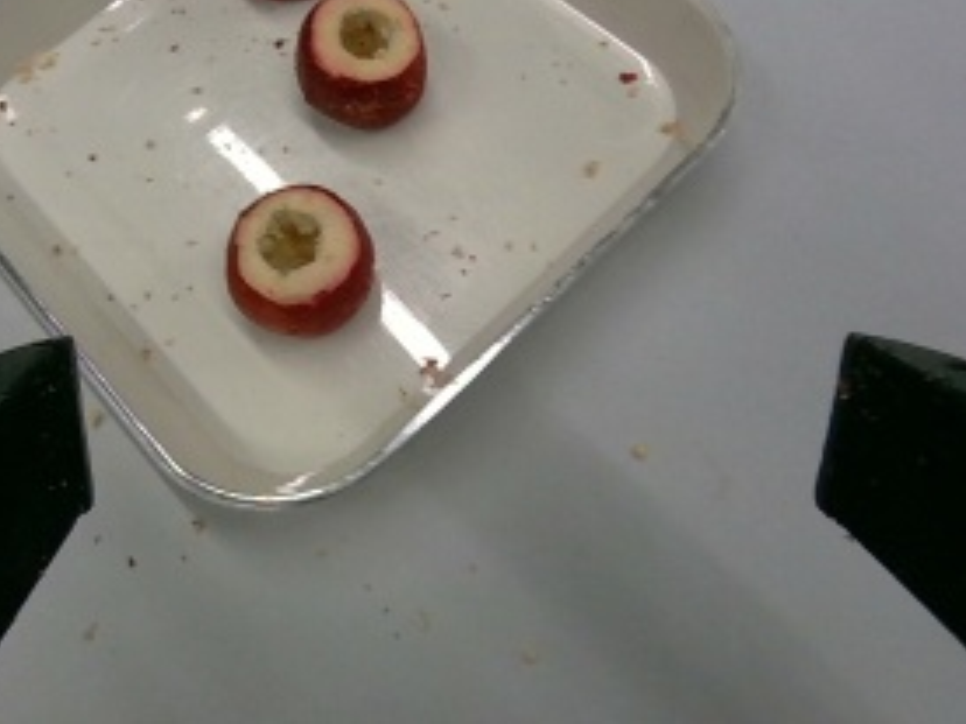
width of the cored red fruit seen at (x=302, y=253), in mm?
28 mm.
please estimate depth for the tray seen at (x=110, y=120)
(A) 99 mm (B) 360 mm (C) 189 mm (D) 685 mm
C
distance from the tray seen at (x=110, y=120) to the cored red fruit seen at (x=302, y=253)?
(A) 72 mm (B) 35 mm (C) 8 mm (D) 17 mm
A
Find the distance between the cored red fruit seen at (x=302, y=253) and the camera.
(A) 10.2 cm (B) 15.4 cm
B
